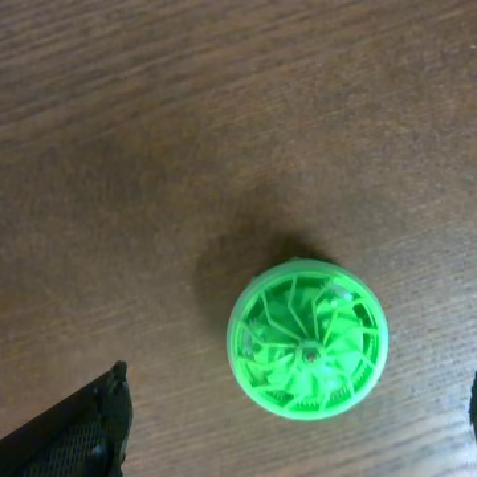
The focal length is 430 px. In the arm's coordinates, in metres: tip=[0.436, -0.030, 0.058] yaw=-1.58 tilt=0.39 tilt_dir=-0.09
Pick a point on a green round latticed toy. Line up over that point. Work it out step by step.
Green round latticed toy: at (308, 337)
Where the gripper would land: (286, 346)
Offset right in the picture ≈ 0.006 m
Offset up in the picture ≈ 0.002 m
Picture right, in the arm's axes = (cos(yaw), sin(yaw)) = (cos(-1.58), sin(-1.58)) = (-0.009, -1.000)
Picture up, in the arm's axes = (-sin(yaw), cos(yaw)) = (1.000, -0.009)
Move = offset right · picture right + offset up · picture up = 0.006 · (-0.009, -1.000) + 0.002 · (1.000, -0.009) = (0.002, -0.006) m
Goal = tip + move = (0.436, -0.030) + (0.002, -0.006) = (0.438, -0.036) m
Length of the move = √(0.002² + (-0.006)²) = 0.006 m
Already lined up (within 0.02 m)? 0.006 < 0.02, so yes
